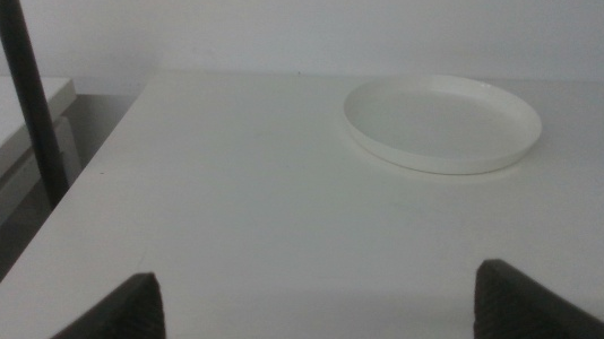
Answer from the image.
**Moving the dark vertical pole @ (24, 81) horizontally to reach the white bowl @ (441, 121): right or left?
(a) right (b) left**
a

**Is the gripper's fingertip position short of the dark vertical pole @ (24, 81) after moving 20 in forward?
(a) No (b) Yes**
a

